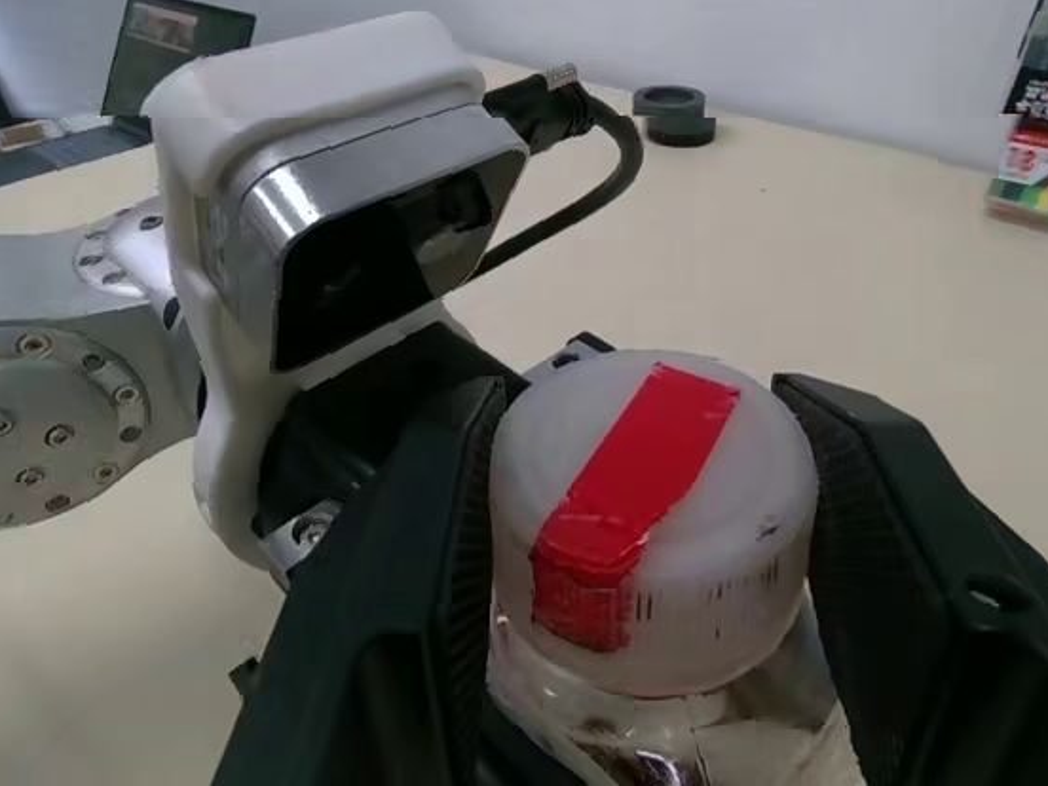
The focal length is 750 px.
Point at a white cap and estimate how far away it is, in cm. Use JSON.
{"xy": [707, 604], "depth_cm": 7.9}
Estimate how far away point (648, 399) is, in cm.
9.5
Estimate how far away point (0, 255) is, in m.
0.175
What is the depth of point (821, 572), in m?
0.086
